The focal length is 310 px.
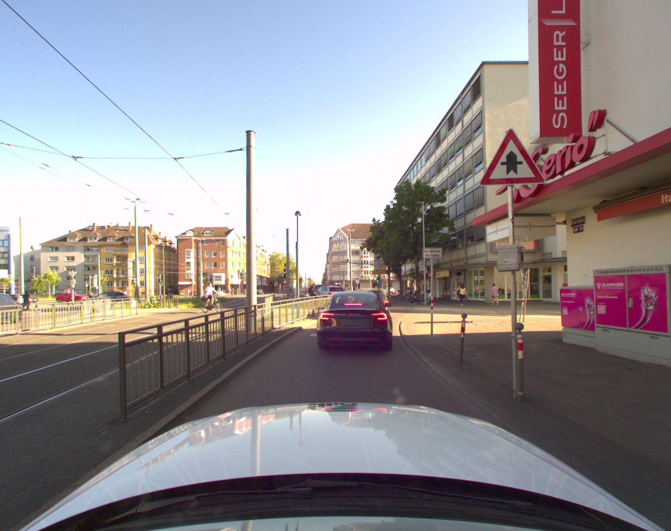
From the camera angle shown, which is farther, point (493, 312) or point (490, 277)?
point (490, 277)

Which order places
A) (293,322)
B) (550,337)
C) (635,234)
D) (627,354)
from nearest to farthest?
(627,354), (635,234), (550,337), (293,322)

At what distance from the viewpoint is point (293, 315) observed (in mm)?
11723

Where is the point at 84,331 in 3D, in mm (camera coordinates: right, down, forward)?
(-8821, 2319, 10443)

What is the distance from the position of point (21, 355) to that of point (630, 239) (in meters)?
13.3

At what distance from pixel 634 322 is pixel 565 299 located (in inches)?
72.4

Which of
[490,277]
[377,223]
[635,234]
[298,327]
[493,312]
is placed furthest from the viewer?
[377,223]

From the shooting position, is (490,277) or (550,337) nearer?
(550,337)

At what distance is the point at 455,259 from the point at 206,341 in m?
30.7

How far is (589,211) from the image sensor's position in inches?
291

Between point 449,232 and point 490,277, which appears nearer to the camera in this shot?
point 490,277

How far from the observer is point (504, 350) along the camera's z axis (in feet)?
22.4

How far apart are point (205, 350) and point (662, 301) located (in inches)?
312

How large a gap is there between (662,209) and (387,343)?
581 cm

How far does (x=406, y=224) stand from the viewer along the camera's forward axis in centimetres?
2779

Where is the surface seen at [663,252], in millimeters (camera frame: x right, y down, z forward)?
(6114, -228, 5901)

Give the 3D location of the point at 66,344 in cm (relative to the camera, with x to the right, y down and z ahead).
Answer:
(-730, 211, 802)

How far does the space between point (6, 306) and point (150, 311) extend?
10370 millimetres

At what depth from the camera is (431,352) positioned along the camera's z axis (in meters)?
7.01

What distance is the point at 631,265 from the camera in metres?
6.46

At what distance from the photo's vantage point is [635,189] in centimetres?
633

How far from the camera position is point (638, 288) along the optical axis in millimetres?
5796

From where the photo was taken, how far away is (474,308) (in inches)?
797
